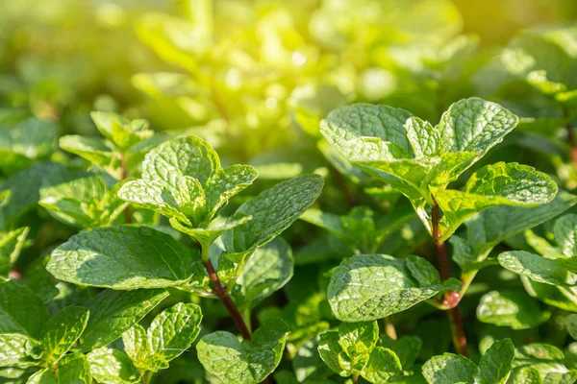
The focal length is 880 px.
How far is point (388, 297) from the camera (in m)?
0.252
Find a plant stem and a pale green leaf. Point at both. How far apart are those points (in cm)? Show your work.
Plant stem: at (452, 294), depth ~ 26.8 cm
Pale green leaf: at (123, 258), depth ~ 25.9 cm
Offset in the image plane ~ 9.9 cm
Depth offset = 26.8 - 25.9 = 0.9 cm
Distance = sqrt(offset in the image plane**2 + depth offset**2) = sqrt(9.9**2 + 0.9**2) = 9.9 cm
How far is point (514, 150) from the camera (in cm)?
35.4
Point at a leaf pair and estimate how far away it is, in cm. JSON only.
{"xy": [437, 157], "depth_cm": 24.3}
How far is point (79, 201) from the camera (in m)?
0.296
